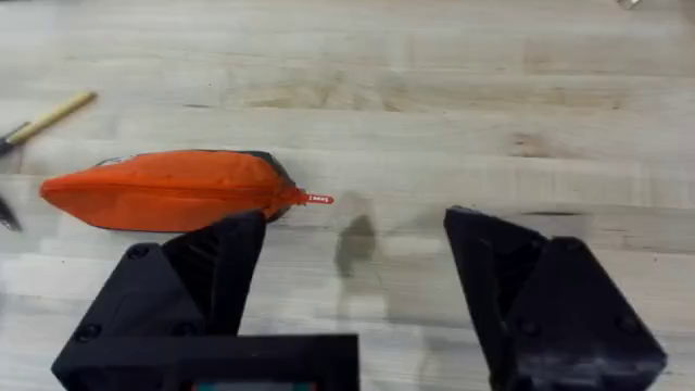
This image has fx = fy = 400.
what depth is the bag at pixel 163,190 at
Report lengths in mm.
Somewhere near 351 millimetres.

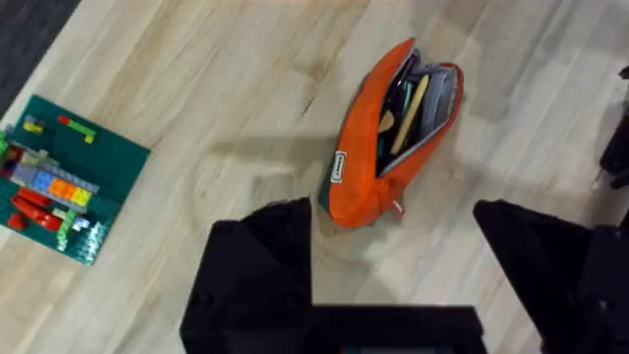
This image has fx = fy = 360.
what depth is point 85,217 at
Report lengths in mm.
Somewhere near 434 millimetres.

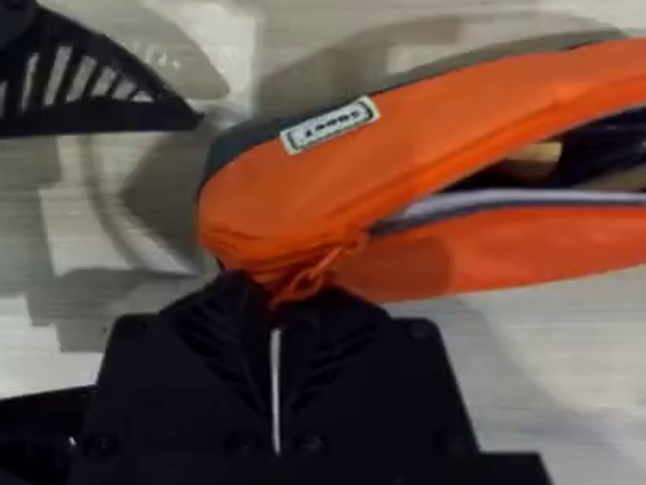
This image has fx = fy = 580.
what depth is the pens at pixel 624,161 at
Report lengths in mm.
Somewhere near 245 millimetres.

